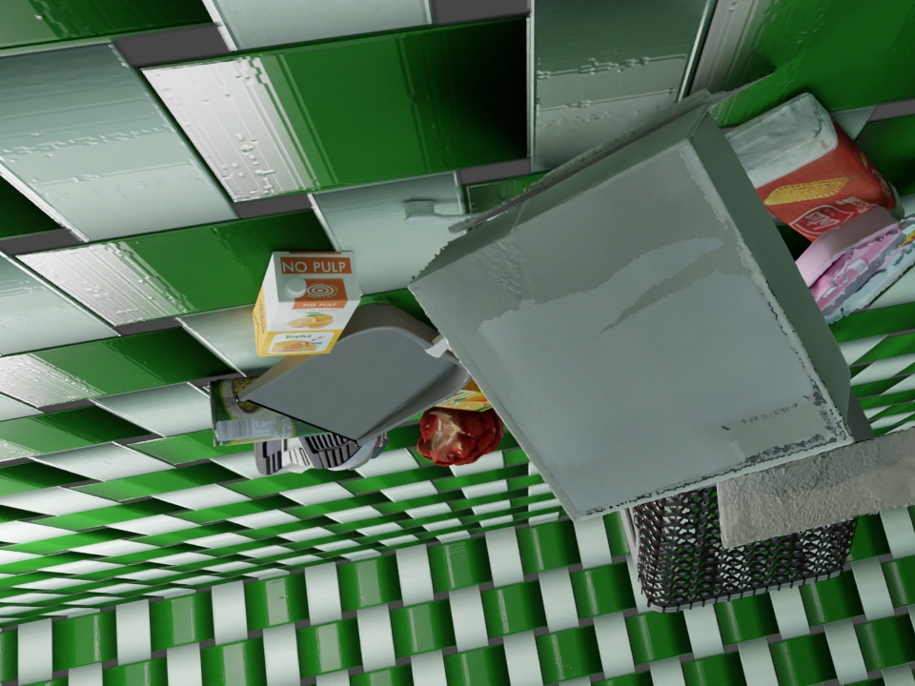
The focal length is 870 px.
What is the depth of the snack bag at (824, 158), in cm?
65.9
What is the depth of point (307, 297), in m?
0.66
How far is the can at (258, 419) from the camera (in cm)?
88.0
